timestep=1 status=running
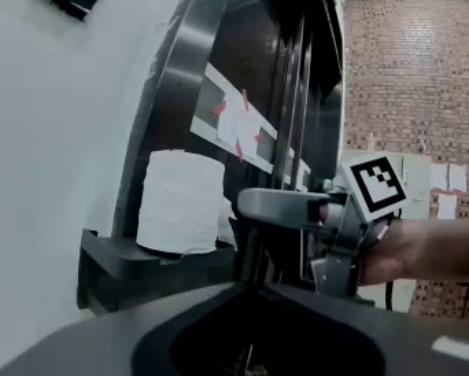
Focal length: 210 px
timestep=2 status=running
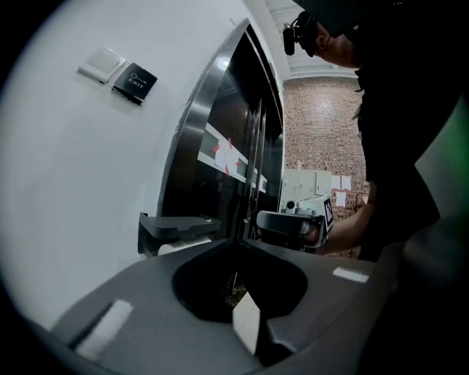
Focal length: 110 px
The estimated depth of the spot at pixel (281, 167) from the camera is 120.3 cm.
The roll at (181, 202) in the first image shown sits 18.3 cm from the camera.
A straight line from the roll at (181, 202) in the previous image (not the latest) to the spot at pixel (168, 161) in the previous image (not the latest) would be 3.9 cm long.
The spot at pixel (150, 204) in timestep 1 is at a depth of 18.5 cm.
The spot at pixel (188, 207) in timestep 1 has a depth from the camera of 18.5 cm.
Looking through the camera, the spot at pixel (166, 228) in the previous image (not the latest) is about 17.9 cm away.
